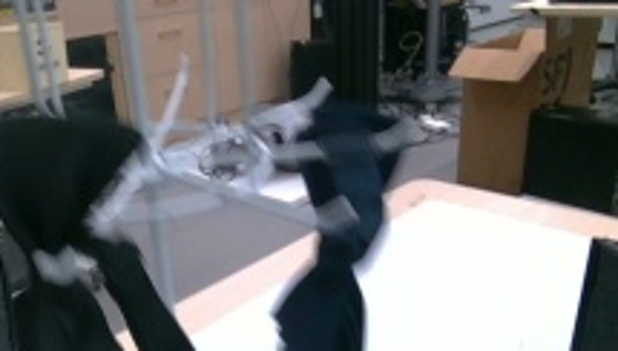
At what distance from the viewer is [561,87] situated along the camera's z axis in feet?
7.894

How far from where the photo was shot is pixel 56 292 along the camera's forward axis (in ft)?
0.576

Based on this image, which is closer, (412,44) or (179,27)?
(179,27)

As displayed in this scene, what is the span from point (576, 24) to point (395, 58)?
154.9 cm

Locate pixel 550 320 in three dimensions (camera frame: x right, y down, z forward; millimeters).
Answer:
(186, 114, 501)

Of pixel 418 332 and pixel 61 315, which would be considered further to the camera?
pixel 418 332

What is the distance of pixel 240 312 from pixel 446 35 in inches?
141.26

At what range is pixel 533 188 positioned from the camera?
2294 millimetres

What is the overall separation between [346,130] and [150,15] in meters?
2.796

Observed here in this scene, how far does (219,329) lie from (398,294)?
0.156 metres

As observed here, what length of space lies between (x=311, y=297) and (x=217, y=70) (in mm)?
2986

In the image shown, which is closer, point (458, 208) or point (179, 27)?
point (458, 208)

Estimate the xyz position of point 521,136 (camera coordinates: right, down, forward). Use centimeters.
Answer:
(72.9, -12.8, 229.3)

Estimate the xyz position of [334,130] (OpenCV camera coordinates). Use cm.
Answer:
(1.0, -1.8, 26.5)

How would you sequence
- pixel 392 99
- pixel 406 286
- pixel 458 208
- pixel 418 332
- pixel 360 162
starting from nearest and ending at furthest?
1. pixel 360 162
2. pixel 418 332
3. pixel 406 286
4. pixel 458 208
5. pixel 392 99

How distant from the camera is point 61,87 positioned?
60.68 inches

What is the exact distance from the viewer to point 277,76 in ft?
11.675

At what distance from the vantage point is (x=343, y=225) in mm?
229

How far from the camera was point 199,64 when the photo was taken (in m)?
3.133

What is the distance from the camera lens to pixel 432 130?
304.8cm

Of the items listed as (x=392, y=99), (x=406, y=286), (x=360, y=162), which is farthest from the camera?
(x=392, y=99)

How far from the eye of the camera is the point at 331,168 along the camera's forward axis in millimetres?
247

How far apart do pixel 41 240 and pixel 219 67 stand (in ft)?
10.141
